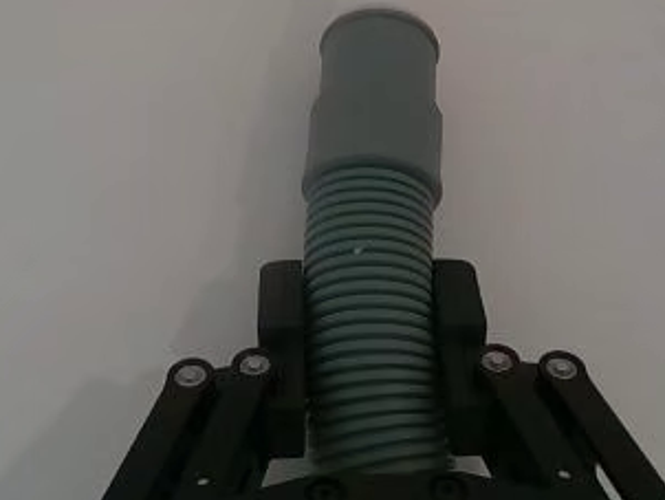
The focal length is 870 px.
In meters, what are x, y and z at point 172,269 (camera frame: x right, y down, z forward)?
(-0.032, 0.004, 0.176)

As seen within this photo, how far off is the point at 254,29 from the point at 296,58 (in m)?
0.013

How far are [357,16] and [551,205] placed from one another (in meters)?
0.057

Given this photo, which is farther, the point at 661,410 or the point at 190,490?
the point at 661,410

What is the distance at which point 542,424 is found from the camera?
5.16 inches

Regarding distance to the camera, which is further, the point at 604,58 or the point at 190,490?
the point at 604,58

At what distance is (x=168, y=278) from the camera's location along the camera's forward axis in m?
0.174

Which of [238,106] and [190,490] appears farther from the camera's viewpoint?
[238,106]

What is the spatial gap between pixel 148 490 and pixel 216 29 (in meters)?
0.118

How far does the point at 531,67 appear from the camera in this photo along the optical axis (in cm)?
20.0

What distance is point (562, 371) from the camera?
143mm

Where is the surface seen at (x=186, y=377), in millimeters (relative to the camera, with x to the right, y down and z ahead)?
(-24, 21, 144)

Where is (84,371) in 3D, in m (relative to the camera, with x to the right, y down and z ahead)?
(-0.046, 0.022, 0.164)

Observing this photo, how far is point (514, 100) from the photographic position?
195 mm

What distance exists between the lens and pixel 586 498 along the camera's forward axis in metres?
0.107

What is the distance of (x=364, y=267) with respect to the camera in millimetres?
155

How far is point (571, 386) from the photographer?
14.0 centimetres

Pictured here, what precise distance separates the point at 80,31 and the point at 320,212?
0.079 metres

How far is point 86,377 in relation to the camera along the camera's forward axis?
0.163 m
